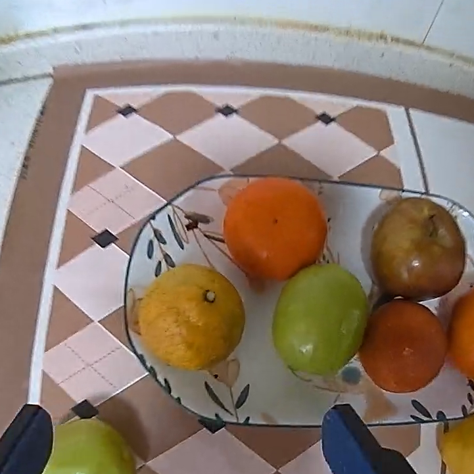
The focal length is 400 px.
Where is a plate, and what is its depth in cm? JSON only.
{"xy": [253, 386], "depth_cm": 23.8}
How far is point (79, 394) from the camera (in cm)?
25.5
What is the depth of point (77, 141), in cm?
30.8
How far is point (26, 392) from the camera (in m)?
0.26
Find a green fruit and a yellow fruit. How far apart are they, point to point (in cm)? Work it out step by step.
Green fruit: at (322, 306), depth ≈ 19.8 cm
Yellow fruit: at (190, 312), depth ≈ 19.8 cm
Offset across the image ≈ 6.7 cm
Depth offset = 19.8 − 19.8 = 0.0 cm
Straight-line distance = √(offset across the image² + depth offset²) = √(6.7² + 0.0²) = 6.7 cm
